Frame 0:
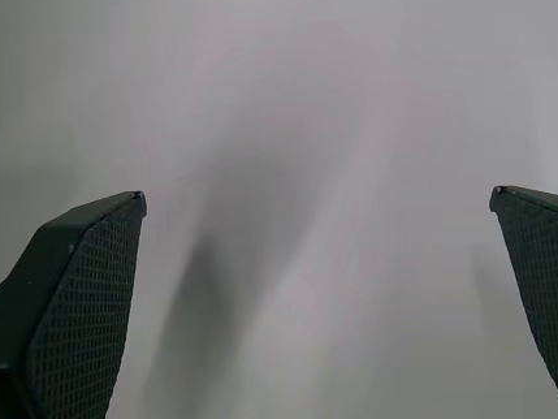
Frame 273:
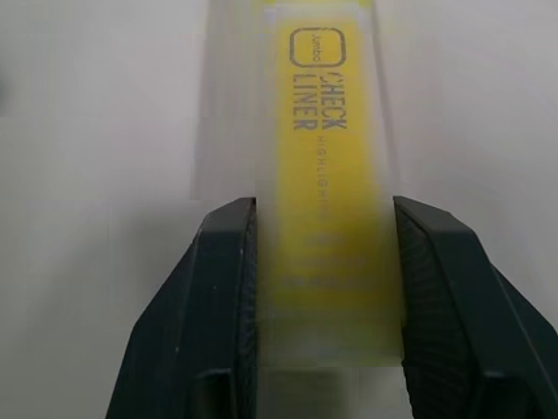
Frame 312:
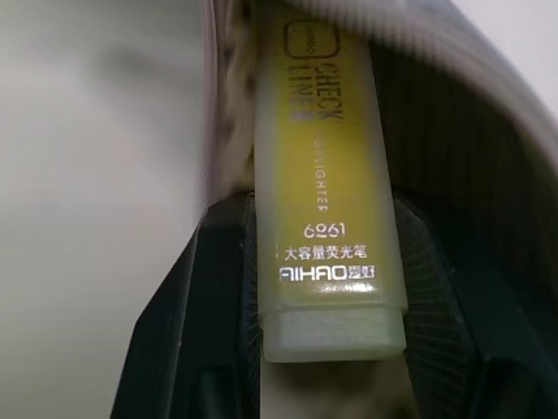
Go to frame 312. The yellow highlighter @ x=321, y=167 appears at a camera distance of 0.088 m.
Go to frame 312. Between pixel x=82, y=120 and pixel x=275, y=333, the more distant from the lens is pixel x=82, y=120.
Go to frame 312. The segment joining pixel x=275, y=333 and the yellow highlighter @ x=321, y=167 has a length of 0.029 m.
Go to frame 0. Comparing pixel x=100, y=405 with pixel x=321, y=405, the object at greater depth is pixel x=321, y=405.
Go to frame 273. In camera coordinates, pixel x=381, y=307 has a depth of 0.082 m.
